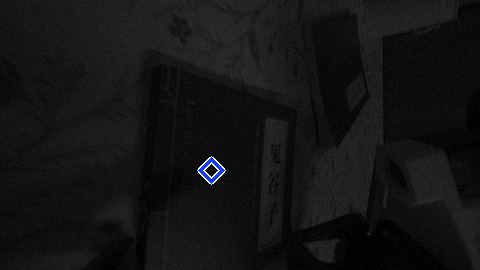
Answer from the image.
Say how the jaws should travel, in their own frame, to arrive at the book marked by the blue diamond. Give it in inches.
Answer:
right: 0 inches, up: 1 inch, forward: 1 inch
